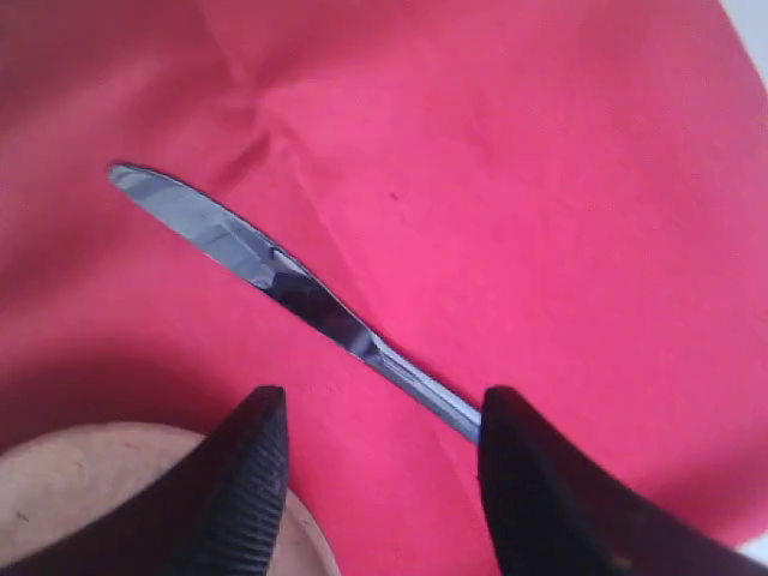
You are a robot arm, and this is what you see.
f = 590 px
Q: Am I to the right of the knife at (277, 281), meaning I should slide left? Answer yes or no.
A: yes
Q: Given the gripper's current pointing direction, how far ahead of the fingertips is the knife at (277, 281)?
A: Approximately 9.1 centimetres.
